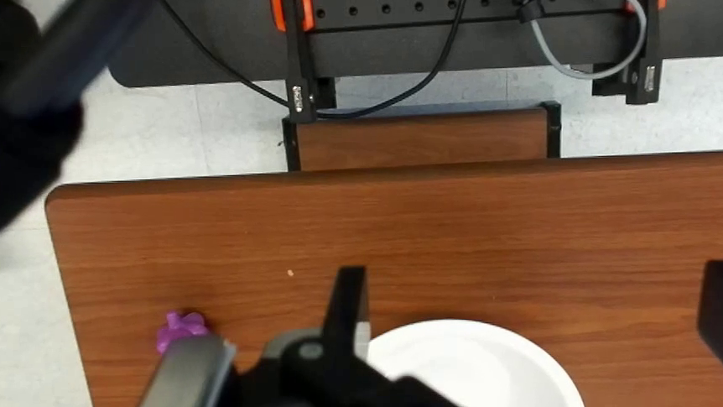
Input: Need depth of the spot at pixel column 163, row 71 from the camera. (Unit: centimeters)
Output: 50.3 cm
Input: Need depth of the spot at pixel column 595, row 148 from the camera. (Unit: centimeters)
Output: 115.5 cm
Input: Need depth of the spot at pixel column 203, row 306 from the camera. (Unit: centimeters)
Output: 52.5 cm
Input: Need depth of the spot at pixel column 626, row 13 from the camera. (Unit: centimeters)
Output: 43.6 cm
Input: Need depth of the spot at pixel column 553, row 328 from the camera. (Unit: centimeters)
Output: 49.4 cm
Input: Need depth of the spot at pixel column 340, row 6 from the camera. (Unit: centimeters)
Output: 46.5 cm
